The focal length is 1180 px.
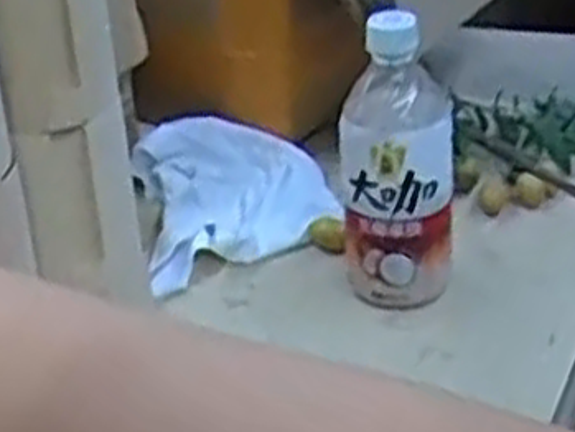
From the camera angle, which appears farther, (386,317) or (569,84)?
(569,84)

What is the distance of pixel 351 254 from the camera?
0.764 metres

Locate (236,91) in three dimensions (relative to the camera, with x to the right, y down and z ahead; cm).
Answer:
(-4.0, -9.8, 92.9)

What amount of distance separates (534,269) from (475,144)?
11.0cm

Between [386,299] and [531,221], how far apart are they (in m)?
0.146

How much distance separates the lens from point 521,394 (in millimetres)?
703

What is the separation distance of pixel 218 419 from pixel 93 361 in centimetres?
2.9

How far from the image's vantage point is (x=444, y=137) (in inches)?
29.03

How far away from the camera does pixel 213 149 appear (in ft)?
2.979

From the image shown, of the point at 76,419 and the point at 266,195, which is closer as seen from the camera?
the point at 76,419

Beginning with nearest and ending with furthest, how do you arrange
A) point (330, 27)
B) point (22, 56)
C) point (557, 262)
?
point (22, 56) → point (557, 262) → point (330, 27)

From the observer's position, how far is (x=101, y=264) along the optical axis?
613 millimetres

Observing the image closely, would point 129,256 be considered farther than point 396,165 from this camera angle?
No

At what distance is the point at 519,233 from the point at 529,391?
15.5 centimetres

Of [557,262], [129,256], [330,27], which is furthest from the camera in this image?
[330,27]

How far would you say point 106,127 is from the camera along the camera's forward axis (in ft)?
1.963

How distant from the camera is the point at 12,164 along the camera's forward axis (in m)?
0.551

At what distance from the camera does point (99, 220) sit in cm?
60.6

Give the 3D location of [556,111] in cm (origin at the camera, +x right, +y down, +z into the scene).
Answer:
(20.7, -8.1, 91.9)

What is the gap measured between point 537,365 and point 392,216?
0.399ft

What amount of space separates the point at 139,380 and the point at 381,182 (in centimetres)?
47.4

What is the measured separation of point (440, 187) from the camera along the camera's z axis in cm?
71.9

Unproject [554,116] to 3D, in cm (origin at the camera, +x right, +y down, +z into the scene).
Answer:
(20.6, -7.7, 92.0)
